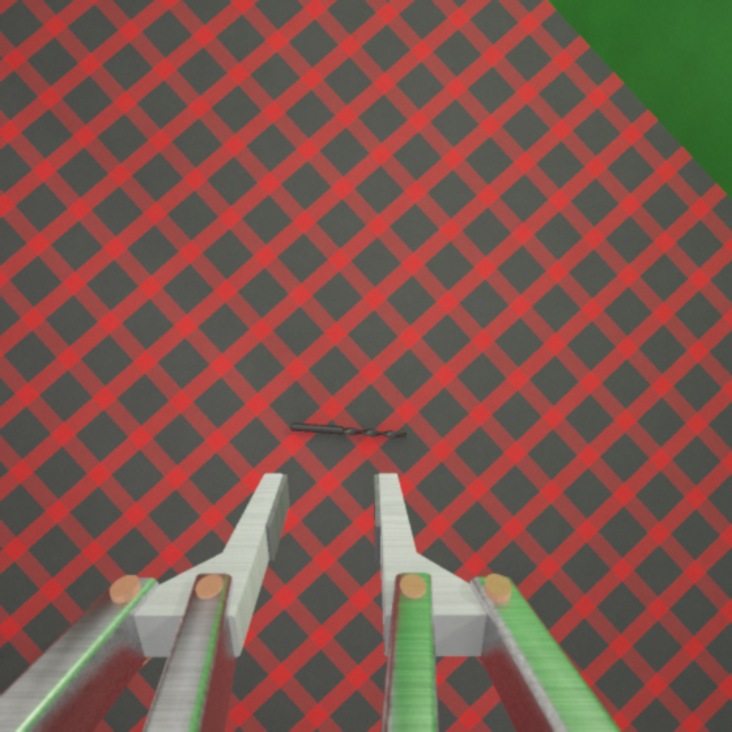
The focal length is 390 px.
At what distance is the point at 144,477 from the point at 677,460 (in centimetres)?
33.2

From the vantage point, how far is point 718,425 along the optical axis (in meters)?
0.250

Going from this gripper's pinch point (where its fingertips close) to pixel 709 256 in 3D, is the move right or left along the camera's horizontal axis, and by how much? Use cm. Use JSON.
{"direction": "right", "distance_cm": 23.1}

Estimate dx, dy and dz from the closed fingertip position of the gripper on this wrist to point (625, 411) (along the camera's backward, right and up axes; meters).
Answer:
(-0.140, 0.174, 0.006)

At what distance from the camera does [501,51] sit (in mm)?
254

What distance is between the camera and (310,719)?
23.7 centimetres

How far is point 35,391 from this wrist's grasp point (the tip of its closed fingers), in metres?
0.232

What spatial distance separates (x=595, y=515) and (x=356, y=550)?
0.495 feet

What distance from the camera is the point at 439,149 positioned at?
0.251m

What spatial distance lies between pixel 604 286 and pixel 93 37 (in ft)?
1.182

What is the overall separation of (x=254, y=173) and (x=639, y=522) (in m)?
0.327

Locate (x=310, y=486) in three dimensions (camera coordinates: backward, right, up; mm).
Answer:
(-241, -34, -74)

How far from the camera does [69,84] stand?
246mm

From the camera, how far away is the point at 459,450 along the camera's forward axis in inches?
9.64

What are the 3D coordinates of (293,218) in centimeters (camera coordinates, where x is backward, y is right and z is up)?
(-24.7, -4.6, 9.3)

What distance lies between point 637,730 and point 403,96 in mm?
422

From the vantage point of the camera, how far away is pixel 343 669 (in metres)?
0.238

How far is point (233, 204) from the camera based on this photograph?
0.808ft

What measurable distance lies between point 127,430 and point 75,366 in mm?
51

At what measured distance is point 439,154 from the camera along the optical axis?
0.251 m

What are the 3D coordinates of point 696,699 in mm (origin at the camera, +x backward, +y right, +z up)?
(-243, 205, -207)
